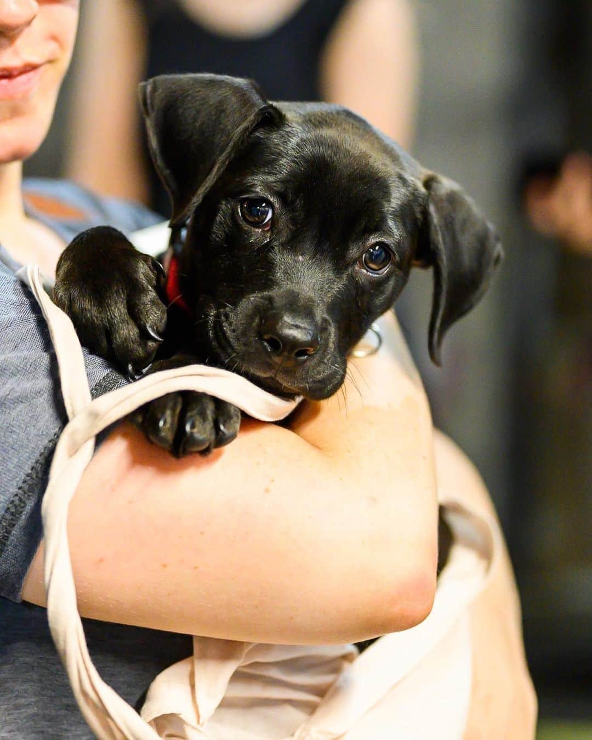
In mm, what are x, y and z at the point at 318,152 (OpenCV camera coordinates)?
(39, -384, 1291)

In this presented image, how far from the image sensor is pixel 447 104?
3.25m

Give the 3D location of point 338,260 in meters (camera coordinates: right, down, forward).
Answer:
(0.08, -0.20, 1.32)

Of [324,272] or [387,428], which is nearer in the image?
[387,428]

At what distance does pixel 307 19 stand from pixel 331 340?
195 cm

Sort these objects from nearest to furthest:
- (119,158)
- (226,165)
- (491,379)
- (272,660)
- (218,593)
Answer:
(218,593)
(272,660)
(226,165)
(119,158)
(491,379)

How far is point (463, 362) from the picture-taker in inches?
134

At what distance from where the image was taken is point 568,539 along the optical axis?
3428 millimetres

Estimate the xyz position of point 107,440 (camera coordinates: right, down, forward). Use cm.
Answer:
(-22, 8, 87)

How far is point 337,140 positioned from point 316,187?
4.5 inches

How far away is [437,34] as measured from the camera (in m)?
3.19

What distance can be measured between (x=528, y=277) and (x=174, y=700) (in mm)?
2873

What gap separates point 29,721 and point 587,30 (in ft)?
11.2

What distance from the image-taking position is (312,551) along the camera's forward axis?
0.84 meters

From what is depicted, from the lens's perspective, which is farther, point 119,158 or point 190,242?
point 119,158

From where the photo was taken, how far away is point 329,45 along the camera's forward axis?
2719 millimetres

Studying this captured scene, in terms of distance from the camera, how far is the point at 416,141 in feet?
10.6

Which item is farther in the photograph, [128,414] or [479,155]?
[479,155]

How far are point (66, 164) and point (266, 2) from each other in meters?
1.01

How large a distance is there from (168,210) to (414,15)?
54.7 inches

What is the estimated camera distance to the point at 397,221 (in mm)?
1365

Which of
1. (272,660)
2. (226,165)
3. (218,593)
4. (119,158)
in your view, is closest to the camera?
(218,593)

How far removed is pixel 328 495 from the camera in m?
0.88
